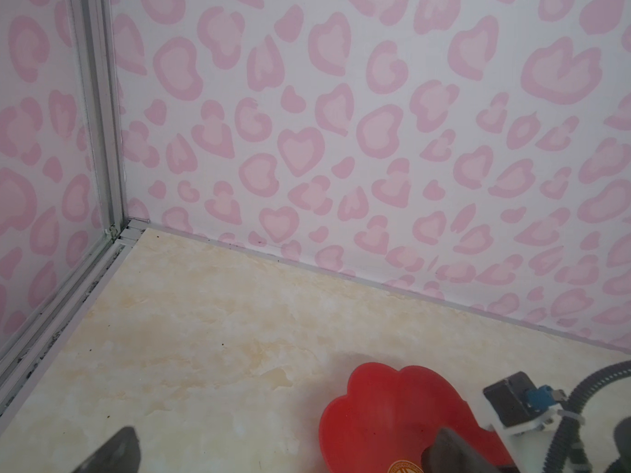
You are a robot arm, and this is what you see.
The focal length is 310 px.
1. Horizontal alignment with the red scalloped fruit bowl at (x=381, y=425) requires moving which way, left or right?
A) left
B) right
B
2. In the approach direction, what's the distance between the fingertips and the red scalloped fruit bowl?
A) 0.114m
B) 0.064m
C) 0.205m
D) 0.035m
C
